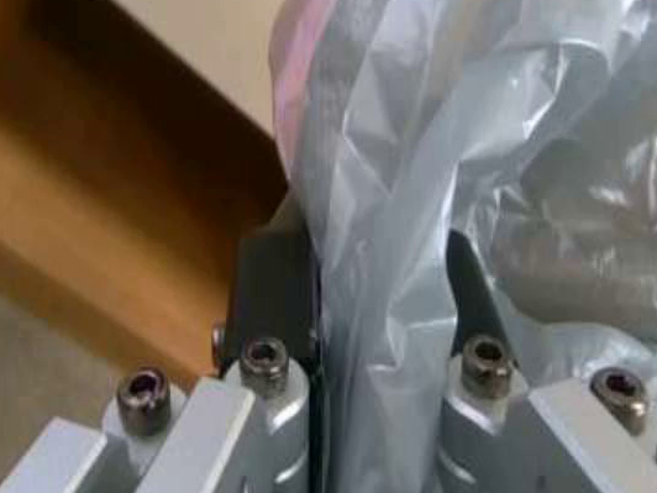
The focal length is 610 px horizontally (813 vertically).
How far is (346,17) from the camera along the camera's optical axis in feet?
0.379

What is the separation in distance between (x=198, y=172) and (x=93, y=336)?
7.23 inches

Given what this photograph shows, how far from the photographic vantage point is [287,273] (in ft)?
0.380

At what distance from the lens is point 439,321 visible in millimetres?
99

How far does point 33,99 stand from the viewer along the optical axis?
52.7 cm

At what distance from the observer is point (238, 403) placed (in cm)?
8.6

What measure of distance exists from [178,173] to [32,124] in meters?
0.151

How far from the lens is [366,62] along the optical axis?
109 millimetres

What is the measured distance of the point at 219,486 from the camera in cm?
7.5

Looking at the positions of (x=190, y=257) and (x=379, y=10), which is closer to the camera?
(x=379, y=10)

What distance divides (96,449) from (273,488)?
0.028m

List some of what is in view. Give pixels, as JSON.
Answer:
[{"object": "garbage bag", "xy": [583, 85]}]

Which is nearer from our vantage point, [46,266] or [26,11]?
[46,266]

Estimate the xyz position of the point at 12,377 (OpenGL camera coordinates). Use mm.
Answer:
(-261, -81, -483)

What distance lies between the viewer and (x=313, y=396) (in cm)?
10.2

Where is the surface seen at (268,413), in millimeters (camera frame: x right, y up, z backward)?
(-9, -19, -93)

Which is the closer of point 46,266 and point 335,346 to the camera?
point 335,346

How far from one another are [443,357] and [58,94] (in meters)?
0.542
